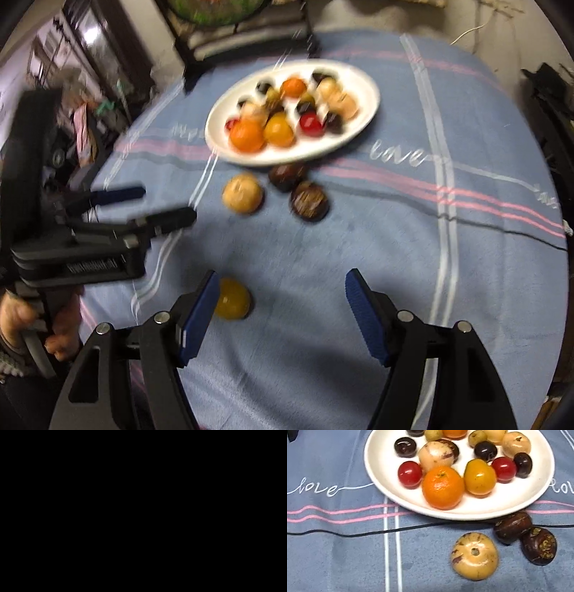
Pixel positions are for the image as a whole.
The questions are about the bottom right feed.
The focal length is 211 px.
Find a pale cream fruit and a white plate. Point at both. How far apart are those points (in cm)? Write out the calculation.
Pale cream fruit: at (474, 557), depth ≈ 19.1 cm
White plate: at (381, 463), depth ≈ 24.9 cm
Gap in the image plane ≈ 16.3 cm
Depth gap = 24.9 − 19.1 = 5.8 cm
Straight-line distance = √(gap in the image plane² + depth gap²) = √(16.3² + 5.8²) = 17.3 cm
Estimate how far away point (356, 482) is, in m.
0.253
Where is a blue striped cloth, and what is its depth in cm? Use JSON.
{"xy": [288, 560], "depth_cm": 19.1}
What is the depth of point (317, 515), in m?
0.219
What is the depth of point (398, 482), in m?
0.246
